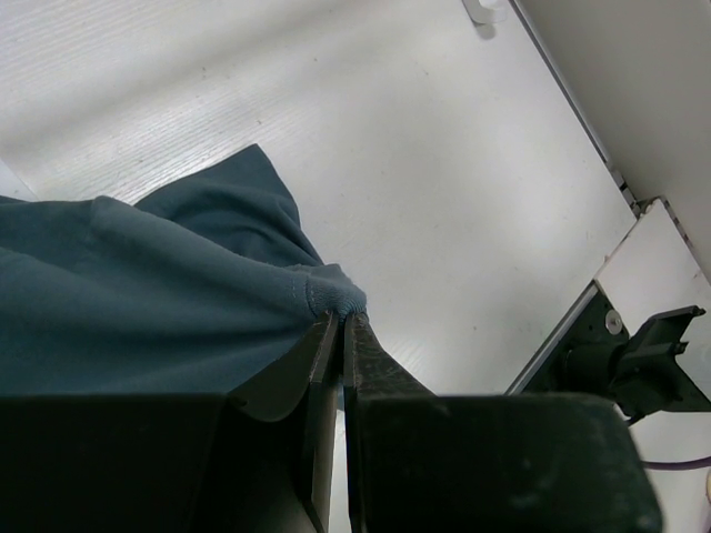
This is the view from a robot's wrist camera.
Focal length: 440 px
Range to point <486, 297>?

~45.0 cm

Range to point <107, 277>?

~28.3 cm

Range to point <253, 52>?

~37.1 cm

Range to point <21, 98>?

~29.3 cm

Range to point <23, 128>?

~29.2 cm

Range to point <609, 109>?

~57.5 cm

